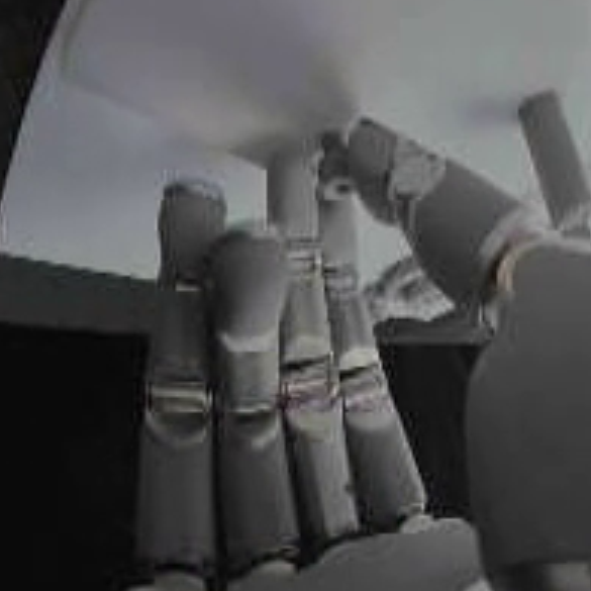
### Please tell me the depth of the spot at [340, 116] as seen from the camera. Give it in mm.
Approximately 123 millimetres.

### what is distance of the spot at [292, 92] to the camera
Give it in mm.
I'd say 111 millimetres.

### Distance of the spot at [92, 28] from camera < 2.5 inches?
nope

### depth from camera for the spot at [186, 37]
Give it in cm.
That's 9.0 centimetres.

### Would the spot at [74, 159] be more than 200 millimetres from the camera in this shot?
nope

